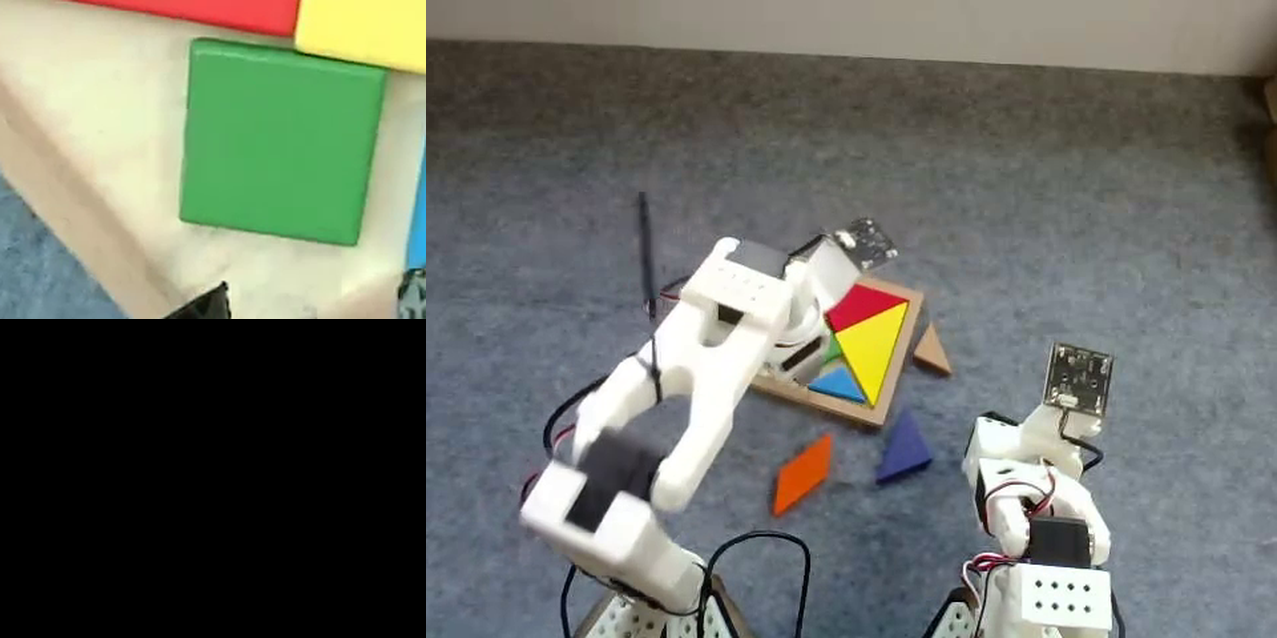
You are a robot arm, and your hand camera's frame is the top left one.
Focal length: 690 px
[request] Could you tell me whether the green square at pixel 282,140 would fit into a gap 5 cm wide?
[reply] yes
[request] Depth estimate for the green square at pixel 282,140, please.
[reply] 5.1 in
